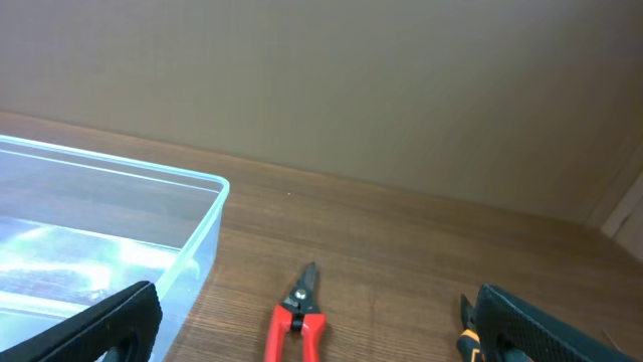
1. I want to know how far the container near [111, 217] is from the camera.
36.0 cm
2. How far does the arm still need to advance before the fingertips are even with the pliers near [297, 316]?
15.4 cm
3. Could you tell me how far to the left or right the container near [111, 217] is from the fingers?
Left 23.2 cm
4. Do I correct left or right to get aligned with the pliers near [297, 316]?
Left
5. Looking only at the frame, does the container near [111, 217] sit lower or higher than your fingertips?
Higher
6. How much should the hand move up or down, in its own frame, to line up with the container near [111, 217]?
Down 11.6 cm
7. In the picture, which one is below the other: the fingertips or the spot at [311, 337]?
The spot at [311, 337]
